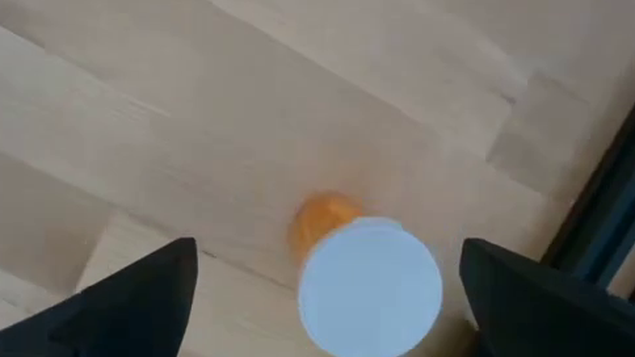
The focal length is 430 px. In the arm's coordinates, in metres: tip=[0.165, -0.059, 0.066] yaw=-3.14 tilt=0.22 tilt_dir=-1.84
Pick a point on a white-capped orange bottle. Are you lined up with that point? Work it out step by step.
White-capped orange bottle: pixel (366, 284)
Spot straight below the gripper: (326, 234)
Error right in the picture ≈ 0.013 m
Error up in the picture ≈ -0.016 m
Picture right, in the arm's axes = (cos(yaw), sin(yaw)) = (cos(-3.14), sin(-3.14)) = (-1.000, -0.002)
Picture up, in the arm's axes = (-sin(yaw), cos(yaw)) = (0.002, -1.000)
Move = error right * picture right + error up * picture up = 0.013 * (-1.000, -0.002) + (-0.016) * (0.002, -1.000) = (-0.013, 0.016) m
Goal = tip + move = (0.165, -0.059) + (-0.013, 0.016) = (0.152, -0.043) m
Distance to move = sqrt((-0.013)^2 + 0.016^2) = 0.021 m
Lined up (within 0.02 m)? 0.021 >= 0.02, so no
